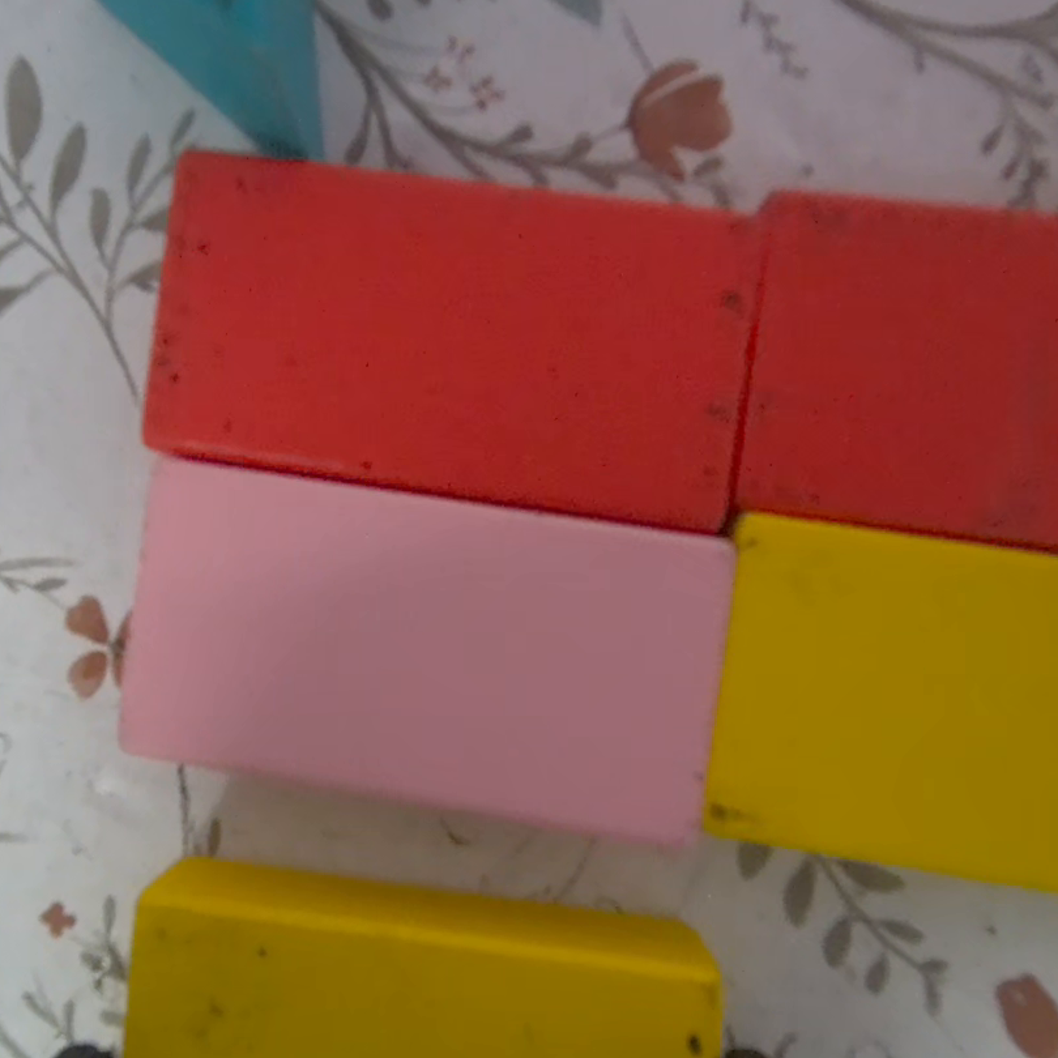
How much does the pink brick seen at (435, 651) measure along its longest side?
around 0.060 metres
